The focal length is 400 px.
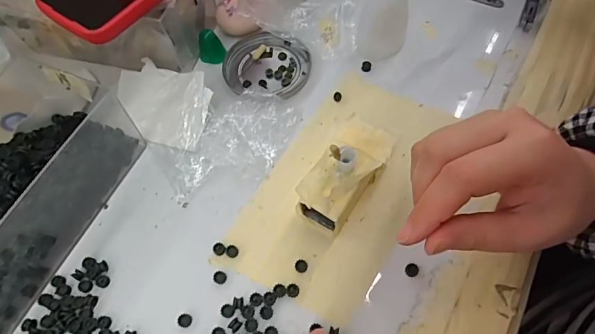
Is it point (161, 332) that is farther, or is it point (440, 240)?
point (161, 332)

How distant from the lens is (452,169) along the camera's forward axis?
0.19 m

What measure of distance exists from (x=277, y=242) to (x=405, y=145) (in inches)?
5.04

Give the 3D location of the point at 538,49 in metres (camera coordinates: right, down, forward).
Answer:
(0.215, -0.105, 0.354)

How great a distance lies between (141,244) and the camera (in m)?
0.30

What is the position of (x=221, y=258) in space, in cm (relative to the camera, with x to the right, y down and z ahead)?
(-5.5, 6.6, 28.6)

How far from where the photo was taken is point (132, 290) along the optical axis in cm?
27.9

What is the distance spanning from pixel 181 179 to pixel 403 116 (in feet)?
0.62

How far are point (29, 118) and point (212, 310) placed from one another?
0.22 metres

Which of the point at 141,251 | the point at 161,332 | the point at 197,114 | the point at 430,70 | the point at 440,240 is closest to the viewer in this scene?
the point at 440,240

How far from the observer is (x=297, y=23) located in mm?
387

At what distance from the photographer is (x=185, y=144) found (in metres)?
0.32

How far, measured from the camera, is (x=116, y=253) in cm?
29.3

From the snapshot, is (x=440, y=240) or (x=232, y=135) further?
(x=232, y=135)

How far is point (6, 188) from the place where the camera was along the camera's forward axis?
0.899ft

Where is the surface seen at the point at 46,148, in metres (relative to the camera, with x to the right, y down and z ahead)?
(-0.187, -0.014, 0.295)

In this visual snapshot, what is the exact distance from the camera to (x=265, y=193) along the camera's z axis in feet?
1.01

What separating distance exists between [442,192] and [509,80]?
215 millimetres

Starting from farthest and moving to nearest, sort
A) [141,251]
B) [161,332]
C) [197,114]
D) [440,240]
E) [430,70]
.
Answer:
[430,70]
[197,114]
[141,251]
[161,332]
[440,240]

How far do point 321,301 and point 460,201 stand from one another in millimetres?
126

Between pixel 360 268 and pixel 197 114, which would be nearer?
pixel 360 268

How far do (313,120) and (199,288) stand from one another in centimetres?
16.1

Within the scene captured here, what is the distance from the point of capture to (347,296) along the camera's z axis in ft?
0.88
